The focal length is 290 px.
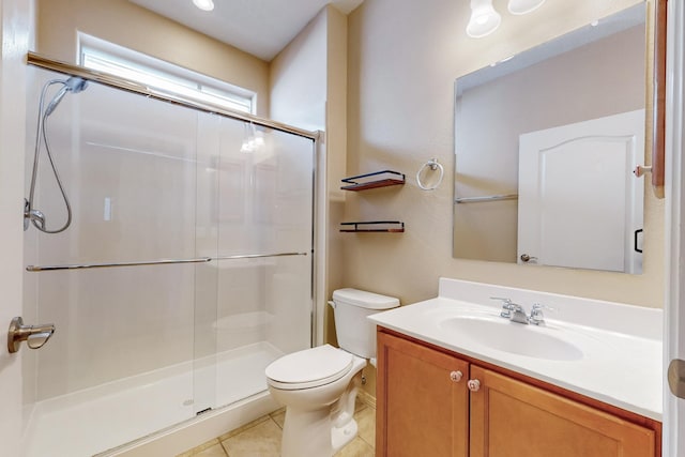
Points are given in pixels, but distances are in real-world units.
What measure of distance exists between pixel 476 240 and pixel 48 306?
249cm

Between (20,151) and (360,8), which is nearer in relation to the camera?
(20,151)

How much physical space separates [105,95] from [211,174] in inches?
30.4

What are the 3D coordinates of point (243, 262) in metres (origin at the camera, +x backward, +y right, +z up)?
(-2.32, -0.80, -0.28)

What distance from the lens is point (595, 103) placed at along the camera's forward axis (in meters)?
1.08

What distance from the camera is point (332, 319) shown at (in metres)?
2.10

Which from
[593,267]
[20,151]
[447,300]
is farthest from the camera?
[447,300]

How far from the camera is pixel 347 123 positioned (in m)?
2.13

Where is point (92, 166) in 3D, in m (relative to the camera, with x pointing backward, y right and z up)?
(-1.82, -1.59, 0.39)

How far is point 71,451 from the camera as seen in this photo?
1379mm

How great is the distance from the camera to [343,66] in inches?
83.4

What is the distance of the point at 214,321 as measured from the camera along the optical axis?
7.10ft

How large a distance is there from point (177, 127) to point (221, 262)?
1.04 metres

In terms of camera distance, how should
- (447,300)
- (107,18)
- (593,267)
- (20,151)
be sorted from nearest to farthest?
1. (20,151)
2. (593,267)
3. (447,300)
4. (107,18)

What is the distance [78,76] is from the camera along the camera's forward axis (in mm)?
1390

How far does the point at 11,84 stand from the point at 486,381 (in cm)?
137

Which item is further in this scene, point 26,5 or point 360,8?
point 360,8

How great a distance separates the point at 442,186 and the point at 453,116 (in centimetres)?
37

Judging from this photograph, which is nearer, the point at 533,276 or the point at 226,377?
the point at 533,276

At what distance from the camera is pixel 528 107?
4.12 feet

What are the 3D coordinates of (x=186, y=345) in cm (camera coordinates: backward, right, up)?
(-218, -118, -89)

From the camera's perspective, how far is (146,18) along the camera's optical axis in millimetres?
2096

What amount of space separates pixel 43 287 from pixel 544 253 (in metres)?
2.70
